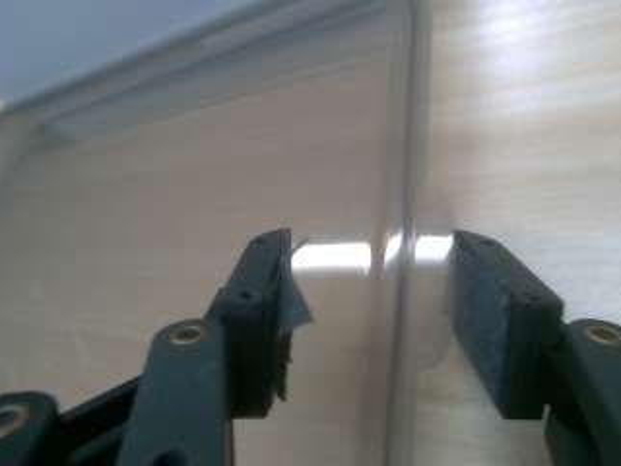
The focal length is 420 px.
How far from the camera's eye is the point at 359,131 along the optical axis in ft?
0.52

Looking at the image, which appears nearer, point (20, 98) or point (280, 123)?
point (280, 123)

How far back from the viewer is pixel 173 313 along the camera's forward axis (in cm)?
16.8

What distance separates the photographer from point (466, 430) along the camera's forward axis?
0.08 m

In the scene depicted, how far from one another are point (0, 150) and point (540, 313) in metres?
0.39

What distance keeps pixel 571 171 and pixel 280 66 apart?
13.8 cm

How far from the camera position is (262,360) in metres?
0.07

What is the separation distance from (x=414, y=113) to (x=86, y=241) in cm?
17.1

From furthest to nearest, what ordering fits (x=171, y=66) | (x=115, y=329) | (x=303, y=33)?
(x=171, y=66) > (x=303, y=33) > (x=115, y=329)

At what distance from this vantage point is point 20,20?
0.23m

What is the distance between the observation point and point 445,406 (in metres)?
0.09

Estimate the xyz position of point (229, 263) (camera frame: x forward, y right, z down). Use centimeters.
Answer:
(16.4, -3.1, 1.2)

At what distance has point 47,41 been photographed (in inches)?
9.72

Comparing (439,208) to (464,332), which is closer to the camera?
(464,332)

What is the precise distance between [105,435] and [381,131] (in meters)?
0.13

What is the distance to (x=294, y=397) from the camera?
0.11 m

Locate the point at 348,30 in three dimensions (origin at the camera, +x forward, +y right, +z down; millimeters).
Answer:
(190, 17, -92)

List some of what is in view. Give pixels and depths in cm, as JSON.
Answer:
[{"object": "lid", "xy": [162, 195], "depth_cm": 20.4}]
